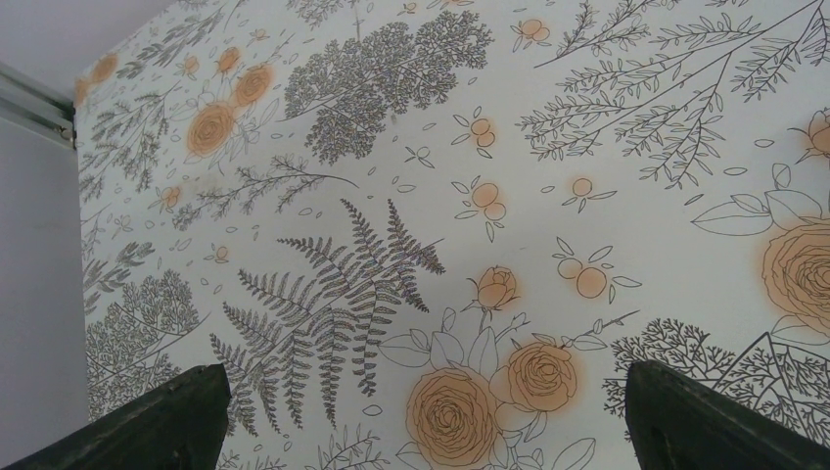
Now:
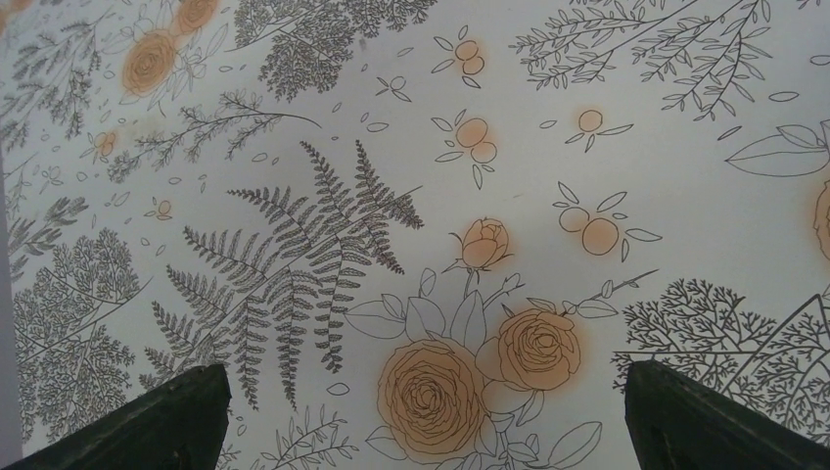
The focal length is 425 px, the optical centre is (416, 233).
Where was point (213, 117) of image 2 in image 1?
[265, 177]
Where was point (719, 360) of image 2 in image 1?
hidden
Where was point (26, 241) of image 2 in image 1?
[99, 279]
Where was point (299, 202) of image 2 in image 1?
[339, 250]
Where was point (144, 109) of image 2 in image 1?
[205, 168]
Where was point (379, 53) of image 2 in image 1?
[407, 127]
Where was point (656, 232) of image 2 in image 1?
[637, 279]
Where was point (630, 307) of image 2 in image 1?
[617, 342]
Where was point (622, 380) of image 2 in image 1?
[611, 403]
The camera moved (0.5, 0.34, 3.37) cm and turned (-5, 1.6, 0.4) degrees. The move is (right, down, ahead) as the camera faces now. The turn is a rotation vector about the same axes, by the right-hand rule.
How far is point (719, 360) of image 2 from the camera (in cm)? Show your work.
Match in image 1: hidden, so can't triangulate
Estimated depth ≈ 12.3 cm
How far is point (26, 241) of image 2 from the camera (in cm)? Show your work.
Match in image 1: (99, 279)
Lens distortion: small
Corrected for the turn = (99, 279) rotated by (5, -1.6, -0.4) degrees = (82, 245)
Disparity in x = 82 - 26 = 56 px
Pixels from centre = 82 - 416 = -334 px
Depth = (focal length × move right - pixels from centre × move ahead) / disparity = (425 × 0.5 - (-334) × 3.37) / 56 = (212.5 - (-1125.58)) / 56 = 1338.08 / 56 = 23.9 cm
